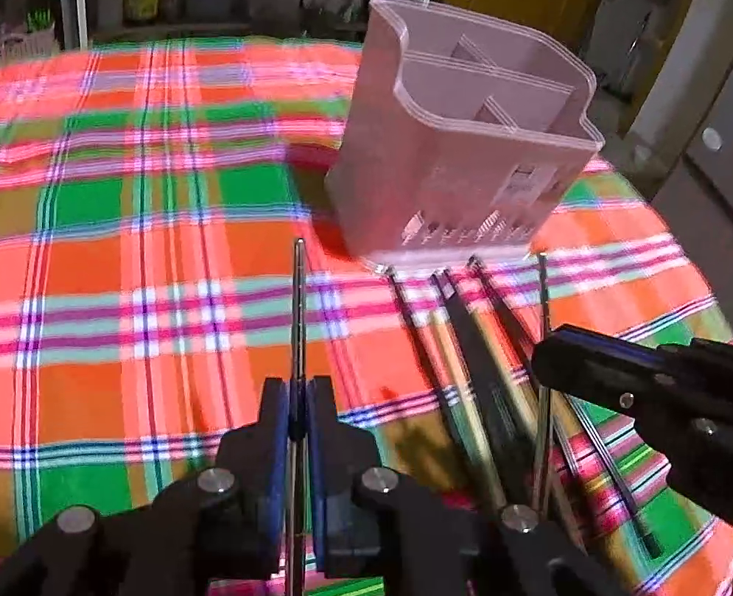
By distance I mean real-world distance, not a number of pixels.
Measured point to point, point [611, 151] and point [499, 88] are 2652 mm apart.
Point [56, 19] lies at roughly 765 mm from the camera.
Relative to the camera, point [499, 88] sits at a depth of 244 mm.
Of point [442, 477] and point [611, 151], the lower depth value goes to point [442, 477].
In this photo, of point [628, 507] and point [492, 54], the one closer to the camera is point [628, 507].
